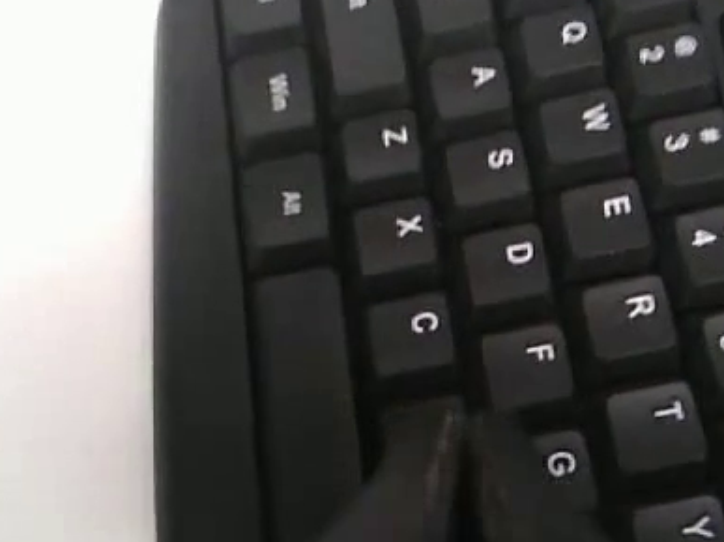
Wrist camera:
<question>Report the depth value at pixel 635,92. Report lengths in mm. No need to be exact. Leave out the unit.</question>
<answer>169</answer>
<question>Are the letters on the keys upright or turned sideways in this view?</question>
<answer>The letters are turned sideways.</answer>
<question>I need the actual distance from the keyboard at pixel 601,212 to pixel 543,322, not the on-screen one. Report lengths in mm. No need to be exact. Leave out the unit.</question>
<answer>23</answer>
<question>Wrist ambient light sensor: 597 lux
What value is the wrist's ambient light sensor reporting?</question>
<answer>597 lux</answer>
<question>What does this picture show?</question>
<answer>It is a close-up of part of a black keyboard with white lettering, turned sideways on a white surface, with dark blurry shapes at the bottom edge.</answer>
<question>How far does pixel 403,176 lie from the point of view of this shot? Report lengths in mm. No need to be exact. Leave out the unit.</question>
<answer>172</answer>
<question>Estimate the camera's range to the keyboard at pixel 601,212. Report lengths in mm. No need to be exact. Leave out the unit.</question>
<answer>162</answer>
